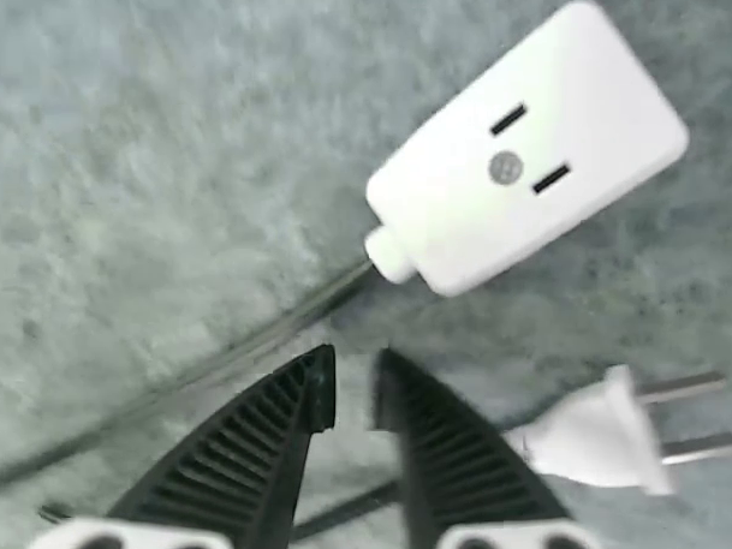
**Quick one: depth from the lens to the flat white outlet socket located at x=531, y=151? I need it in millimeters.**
90 mm from the camera.

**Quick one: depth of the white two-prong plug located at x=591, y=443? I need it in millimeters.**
112 mm from the camera.

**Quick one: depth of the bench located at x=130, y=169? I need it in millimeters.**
136 mm from the camera.

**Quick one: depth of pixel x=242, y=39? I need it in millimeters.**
124 mm from the camera.

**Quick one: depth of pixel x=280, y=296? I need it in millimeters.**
133 mm from the camera.

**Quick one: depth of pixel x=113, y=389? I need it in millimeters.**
148 mm from the camera.

